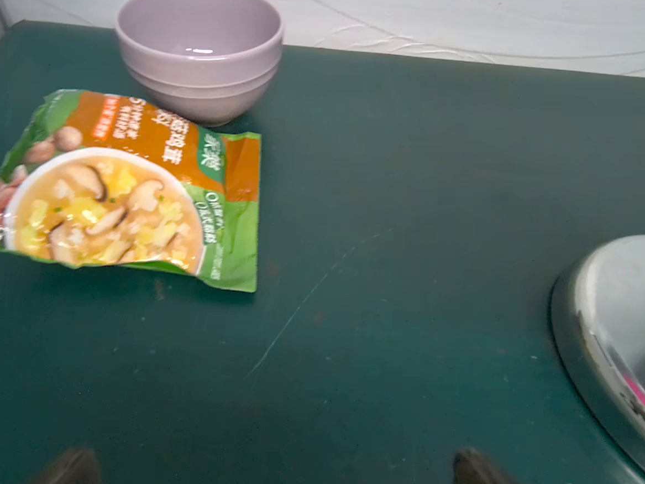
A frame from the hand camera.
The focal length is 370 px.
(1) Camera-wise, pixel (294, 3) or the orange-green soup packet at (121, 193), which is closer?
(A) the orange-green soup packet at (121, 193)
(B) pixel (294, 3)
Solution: A
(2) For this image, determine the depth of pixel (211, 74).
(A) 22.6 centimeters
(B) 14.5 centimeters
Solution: A
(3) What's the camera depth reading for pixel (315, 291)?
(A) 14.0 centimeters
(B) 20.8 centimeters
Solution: B
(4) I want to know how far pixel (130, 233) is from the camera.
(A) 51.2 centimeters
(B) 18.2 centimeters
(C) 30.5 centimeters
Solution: B
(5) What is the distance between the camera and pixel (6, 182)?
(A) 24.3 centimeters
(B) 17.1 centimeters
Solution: B
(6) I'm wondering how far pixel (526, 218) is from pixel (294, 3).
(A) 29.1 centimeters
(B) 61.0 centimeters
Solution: A
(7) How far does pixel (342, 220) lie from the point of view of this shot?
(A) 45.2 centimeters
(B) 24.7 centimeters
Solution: B
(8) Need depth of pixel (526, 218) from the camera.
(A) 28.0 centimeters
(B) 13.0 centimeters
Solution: A
